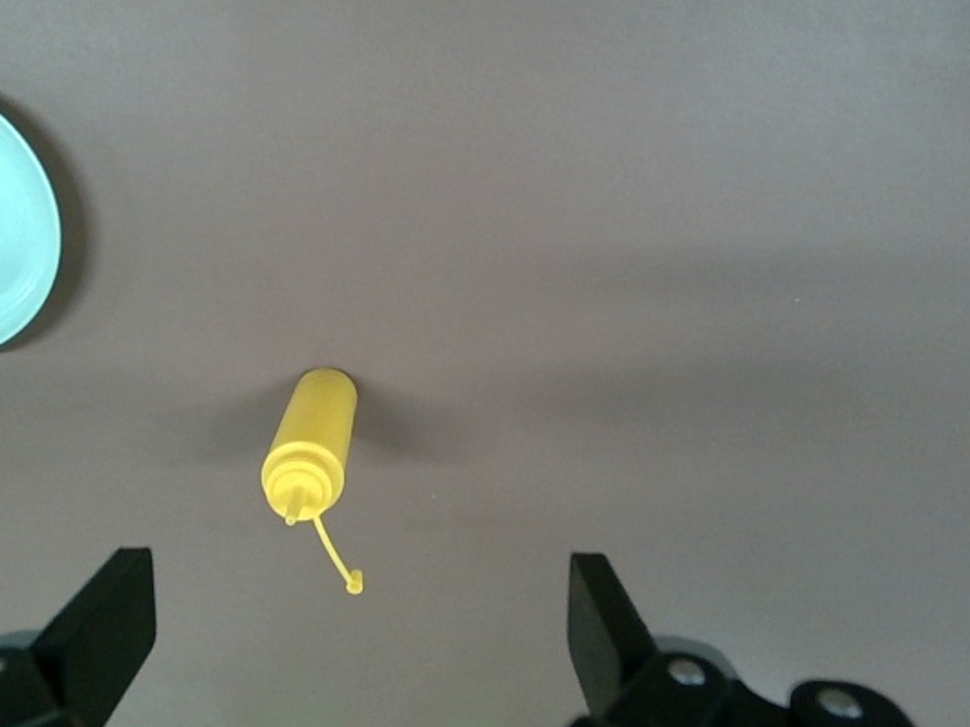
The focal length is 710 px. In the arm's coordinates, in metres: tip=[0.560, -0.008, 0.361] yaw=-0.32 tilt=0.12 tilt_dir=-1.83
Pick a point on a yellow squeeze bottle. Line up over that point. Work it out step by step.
Yellow squeeze bottle: pixel (306, 462)
Where the gripper would land: (389, 275)
Error right in the picture ≈ -0.046 m
Error up in the picture ≈ -0.080 m
Picture right, in the arm's axes = (cos(yaw), sin(yaw)) = (cos(-0.32), sin(-0.32)) = (0.949, -0.315)
Picture up, in the arm's axes = (-sin(yaw), cos(yaw)) = (0.315, 0.949)
Move = error right * picture right + error up * picture up = -0.046 * (0.949, -0.315) + (-0.080) * (0.315, 0.949) = (-0.069, -0.061) m
New position = tip + move = (0.560, -0.008) + (-0.069, -0.061) = (0.491, -0.069) m
Distance to move = sqrt((-0.069)^2 + (-0.061)^2) = 0.092 m
Lined up before the move (within 0.02 m)? 0.092 >= 0.02, so no
